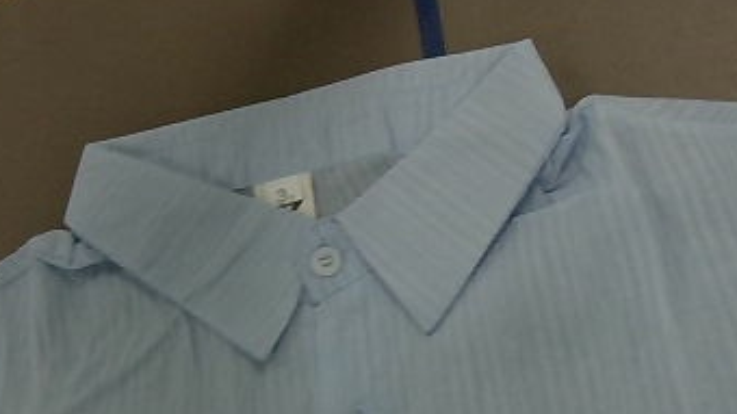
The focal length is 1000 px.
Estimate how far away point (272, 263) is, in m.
0.41
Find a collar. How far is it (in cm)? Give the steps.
Location: (473, 120)
Endpoints: (129, 272), (540, 166)
Size in the image = √((540 − 129)² + (272 − 166)²) = 424 px
True size ≈ 17.7 cm
Distance = focal length × true size ÷ size in the image = 1000 × 17.7 ÷ 424 = 41.7 cm
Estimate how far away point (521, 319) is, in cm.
37.6
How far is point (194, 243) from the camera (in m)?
0.42
